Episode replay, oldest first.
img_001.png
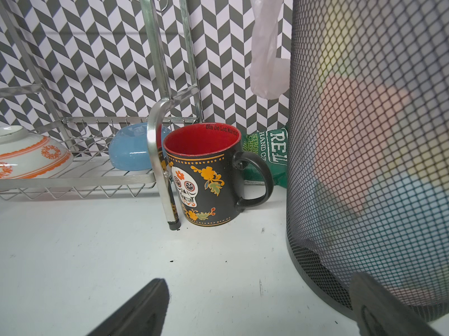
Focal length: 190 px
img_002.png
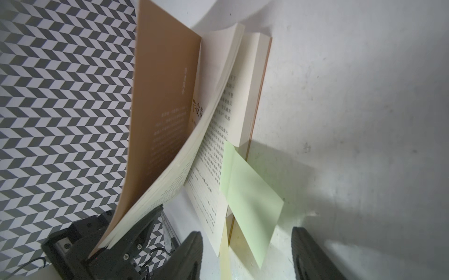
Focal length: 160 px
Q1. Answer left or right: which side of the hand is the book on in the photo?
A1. left

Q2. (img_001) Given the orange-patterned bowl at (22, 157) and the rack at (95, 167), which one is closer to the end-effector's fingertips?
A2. orange-patterned bowl

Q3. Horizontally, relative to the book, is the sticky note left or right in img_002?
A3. right

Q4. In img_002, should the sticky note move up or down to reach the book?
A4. up

